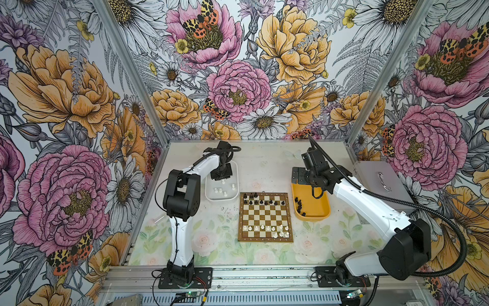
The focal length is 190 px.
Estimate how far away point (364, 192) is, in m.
0.510
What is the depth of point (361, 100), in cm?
107.5
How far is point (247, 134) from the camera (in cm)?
125.7
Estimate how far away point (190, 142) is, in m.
1.279
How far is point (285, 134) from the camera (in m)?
1.266
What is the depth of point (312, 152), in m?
0.636
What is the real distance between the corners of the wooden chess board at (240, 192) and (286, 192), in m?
0.232
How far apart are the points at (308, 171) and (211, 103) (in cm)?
66.7
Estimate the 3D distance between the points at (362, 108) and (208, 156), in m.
0.937
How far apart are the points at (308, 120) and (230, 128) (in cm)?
48.3
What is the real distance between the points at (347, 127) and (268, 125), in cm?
50.0
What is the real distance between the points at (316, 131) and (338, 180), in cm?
75.3
